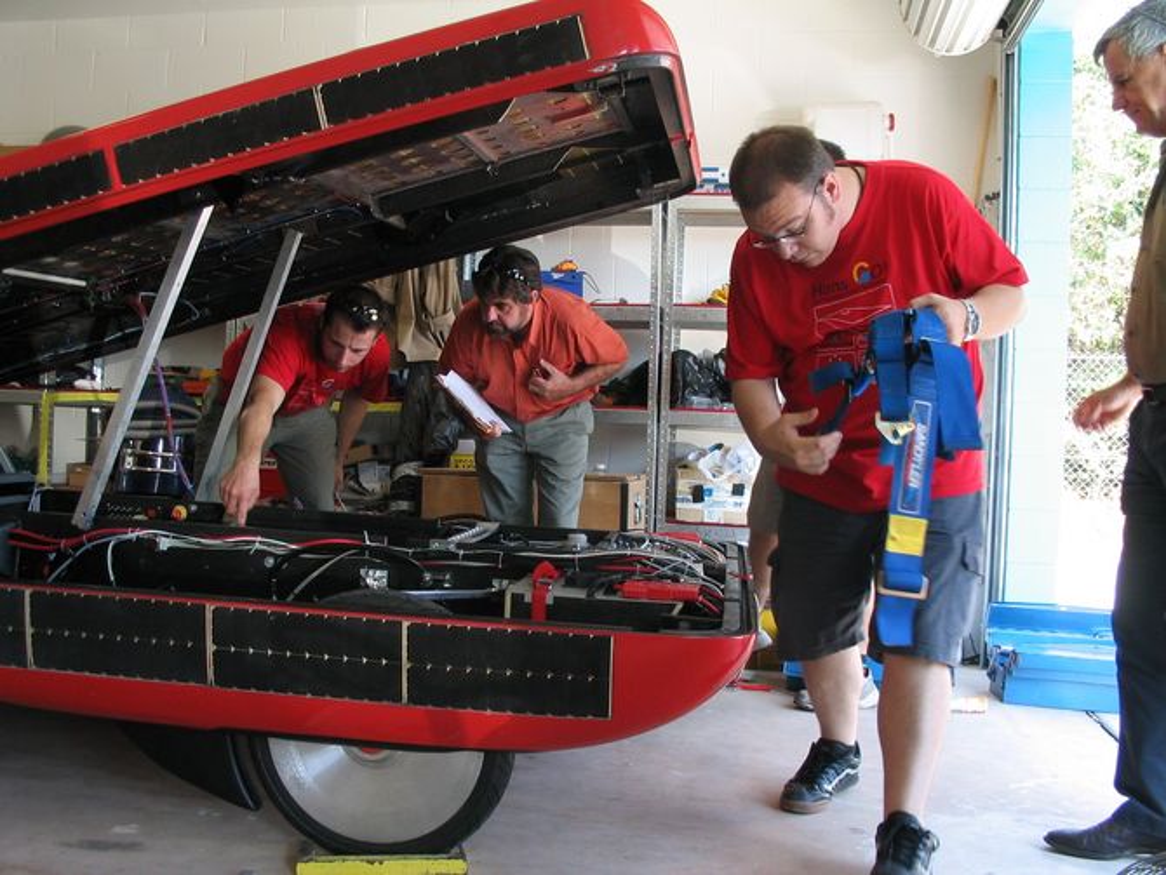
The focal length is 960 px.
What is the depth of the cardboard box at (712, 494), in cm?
458.6
